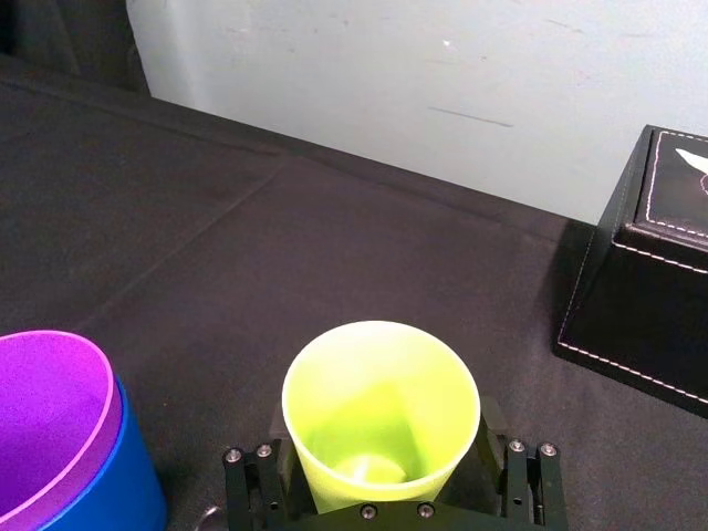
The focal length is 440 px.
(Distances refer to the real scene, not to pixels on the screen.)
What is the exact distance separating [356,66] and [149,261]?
488 millimetres

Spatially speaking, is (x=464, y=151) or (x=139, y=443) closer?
(x=139, y=443)

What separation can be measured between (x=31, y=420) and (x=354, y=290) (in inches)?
7.23

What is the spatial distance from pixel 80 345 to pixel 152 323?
133 millimetres

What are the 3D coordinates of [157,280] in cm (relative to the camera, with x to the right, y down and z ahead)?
(-13.6, 0.5, 29.5)

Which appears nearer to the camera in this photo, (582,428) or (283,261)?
(582,428)

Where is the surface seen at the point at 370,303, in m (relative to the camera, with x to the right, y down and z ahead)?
(0.008, 0.020, 0.284)

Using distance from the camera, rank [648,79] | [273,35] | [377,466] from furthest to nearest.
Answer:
[273,35] → [648,79] → [377,466]

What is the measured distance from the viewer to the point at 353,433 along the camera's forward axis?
183 mm

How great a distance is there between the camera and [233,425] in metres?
0.22

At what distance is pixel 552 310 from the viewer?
28.4 cm

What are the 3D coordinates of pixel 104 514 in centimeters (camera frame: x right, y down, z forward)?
(-7.8, 7.5, 13.2)

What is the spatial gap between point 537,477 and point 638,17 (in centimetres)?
52.1

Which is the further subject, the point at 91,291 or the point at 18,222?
the point at 18,222

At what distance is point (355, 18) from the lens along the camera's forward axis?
24.34 inches

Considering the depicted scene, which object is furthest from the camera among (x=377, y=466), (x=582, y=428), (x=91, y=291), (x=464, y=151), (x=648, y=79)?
(x=464, y=151)

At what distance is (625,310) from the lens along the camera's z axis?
0.708ft

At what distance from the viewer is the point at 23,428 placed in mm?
159

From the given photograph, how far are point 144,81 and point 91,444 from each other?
0.76 m

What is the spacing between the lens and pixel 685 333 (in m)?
0.21

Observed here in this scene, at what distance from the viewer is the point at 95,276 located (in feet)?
0.97

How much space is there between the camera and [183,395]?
0.762 ft

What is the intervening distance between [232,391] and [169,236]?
0.15m
